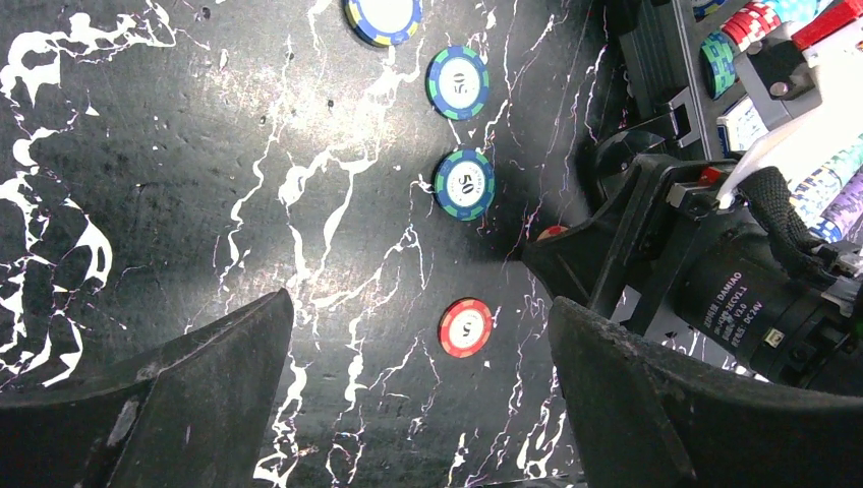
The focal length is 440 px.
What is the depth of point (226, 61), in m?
0.194
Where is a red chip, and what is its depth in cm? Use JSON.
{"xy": [465, 320], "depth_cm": 28.6}
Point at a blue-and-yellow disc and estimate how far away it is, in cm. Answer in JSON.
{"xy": [385, 20], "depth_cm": 21.7}
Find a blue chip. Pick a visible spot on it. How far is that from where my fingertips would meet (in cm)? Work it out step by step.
Where the fingertips would meet: pixel (416, 300), depth ≈ 14.9 cm
Blue chip: pixel (457, 81), depth ≈ 24.6 cm
Ahead = object depth - fingertip depth = 24.6 - 14.9 = 9.7 cm
Right of the fingertips ≈ 2.1 cm
Down from the fingertips ≈ -11.1 cm
Straight-line distance = √(ahead² + right² + down²) = √(9.7² + 2.1² + (-11.1)²) = 14.9 cm
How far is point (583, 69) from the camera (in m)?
0.292
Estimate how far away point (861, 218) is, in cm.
38.9
